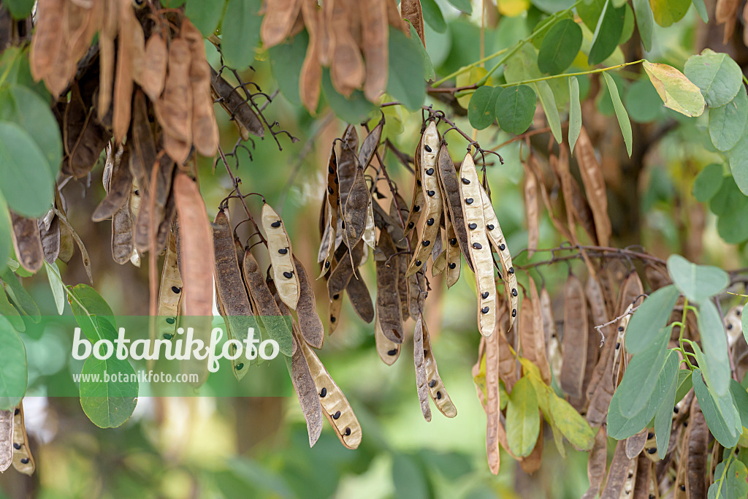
the yellowing leaf at x=676, y=89 width, estimated (centimeters): 1.6
the curled dry pod at x=478, y=247 longest dimension (centimeters): 8.3
the yellowing leaf at x=676, y=89 real-world length (centimeters): 3.8
distance from camera to the green leaf at x=667, y=405 (centimeters): 38.9
the green leaf at x=667, y=405 major axis length (centimeters): 5.1
distance from the green leaf at x=667, y=405 to the curled dry pod at x=478, y=247 (centimeters): 12.3
